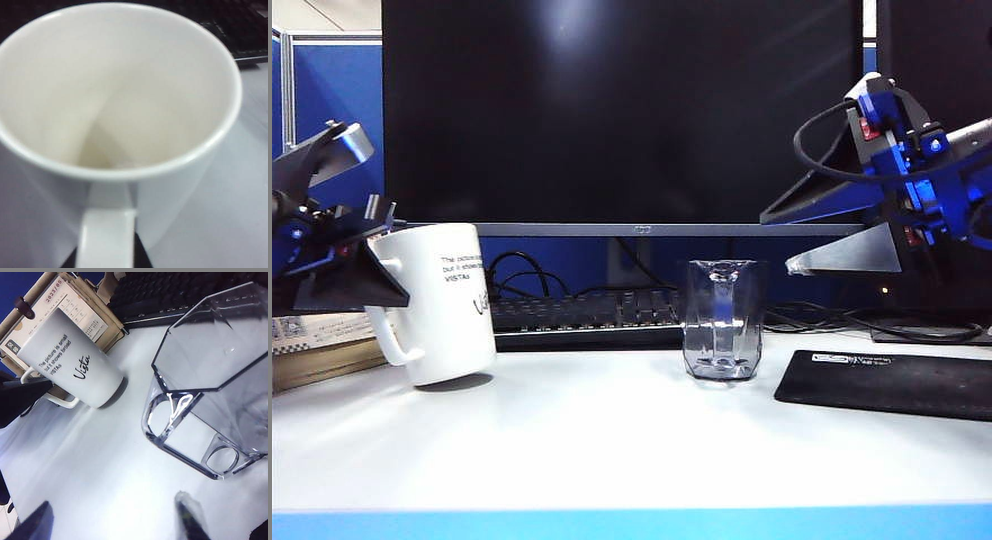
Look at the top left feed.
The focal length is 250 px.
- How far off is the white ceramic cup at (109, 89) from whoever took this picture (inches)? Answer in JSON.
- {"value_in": 5.6}
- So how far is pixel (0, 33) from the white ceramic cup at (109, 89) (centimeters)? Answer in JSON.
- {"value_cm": 14.0}
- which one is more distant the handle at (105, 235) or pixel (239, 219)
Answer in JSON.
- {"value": "pixel (239, 219)"}
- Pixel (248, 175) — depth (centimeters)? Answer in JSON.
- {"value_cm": 23.6}
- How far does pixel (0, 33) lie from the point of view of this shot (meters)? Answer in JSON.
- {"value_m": 0.219}
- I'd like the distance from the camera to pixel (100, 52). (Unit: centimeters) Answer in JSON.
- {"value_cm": 12.7}
